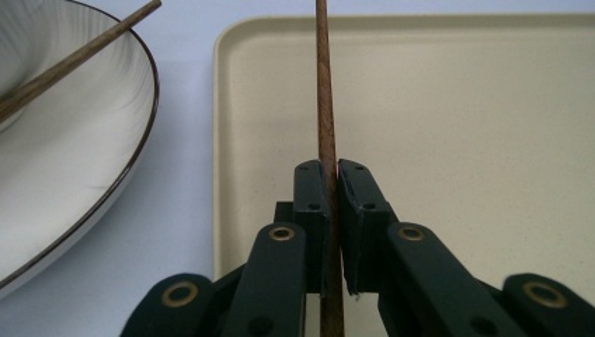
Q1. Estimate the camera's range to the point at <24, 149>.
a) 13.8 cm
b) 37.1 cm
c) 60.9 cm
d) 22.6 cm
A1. a

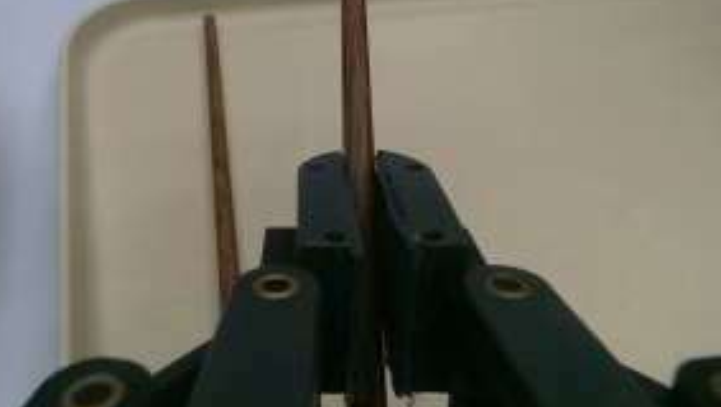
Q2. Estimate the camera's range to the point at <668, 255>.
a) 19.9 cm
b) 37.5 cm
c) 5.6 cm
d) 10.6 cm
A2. a

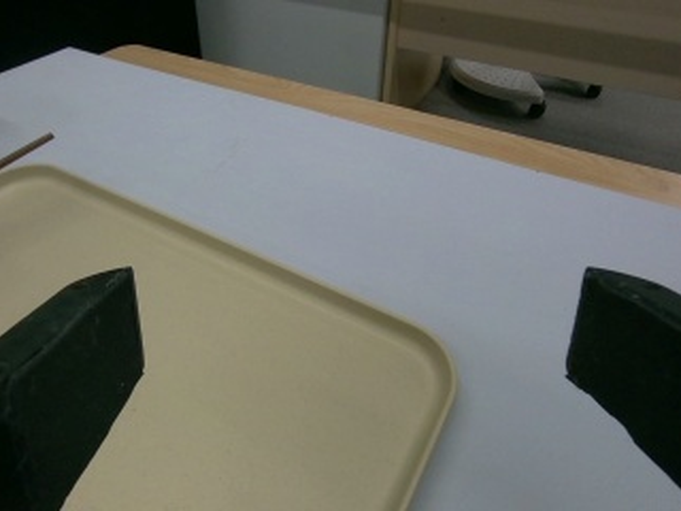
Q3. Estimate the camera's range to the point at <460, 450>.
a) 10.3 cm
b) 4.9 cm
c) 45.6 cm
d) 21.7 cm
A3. d

